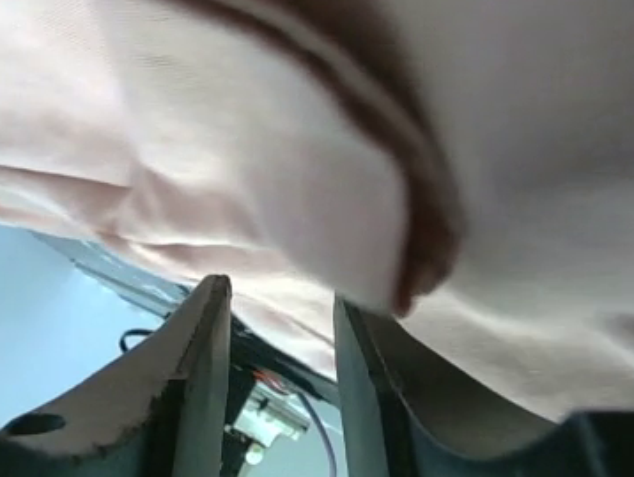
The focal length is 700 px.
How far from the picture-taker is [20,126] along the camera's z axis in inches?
8.81

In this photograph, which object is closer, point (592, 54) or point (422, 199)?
point (592, 54)

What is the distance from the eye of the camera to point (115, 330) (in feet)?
3.133

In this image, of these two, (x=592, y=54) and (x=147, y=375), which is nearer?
(x=592, y=54)

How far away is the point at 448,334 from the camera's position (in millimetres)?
140

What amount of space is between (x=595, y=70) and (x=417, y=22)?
1.8cm

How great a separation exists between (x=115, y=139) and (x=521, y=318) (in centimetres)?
11.8

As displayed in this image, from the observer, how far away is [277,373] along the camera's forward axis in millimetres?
633

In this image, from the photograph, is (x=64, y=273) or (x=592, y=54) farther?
(x=64, y=273)

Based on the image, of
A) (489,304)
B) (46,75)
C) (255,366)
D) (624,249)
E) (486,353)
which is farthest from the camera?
(255,366)

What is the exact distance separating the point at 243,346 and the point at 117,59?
53.6 centimetres

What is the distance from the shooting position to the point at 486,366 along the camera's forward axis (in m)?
0.141

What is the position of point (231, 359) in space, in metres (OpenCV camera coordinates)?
(-0.085, 0.118, 0.688)

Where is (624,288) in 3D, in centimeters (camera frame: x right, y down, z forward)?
(3.8, 0.6, 8.9)

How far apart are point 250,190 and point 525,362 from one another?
61 millimetres

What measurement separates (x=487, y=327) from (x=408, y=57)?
68mm

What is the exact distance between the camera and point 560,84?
66 mm

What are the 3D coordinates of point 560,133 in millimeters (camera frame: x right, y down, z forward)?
(25, -11, 71)

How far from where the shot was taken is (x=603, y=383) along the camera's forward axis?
0.122 metres

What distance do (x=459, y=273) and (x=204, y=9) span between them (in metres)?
0.060

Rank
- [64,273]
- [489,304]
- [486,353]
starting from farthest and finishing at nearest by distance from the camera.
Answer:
1. [64,273]
2. [486,353]
3. [489,304]

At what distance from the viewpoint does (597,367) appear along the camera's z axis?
118 mm

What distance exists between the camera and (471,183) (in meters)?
0.088
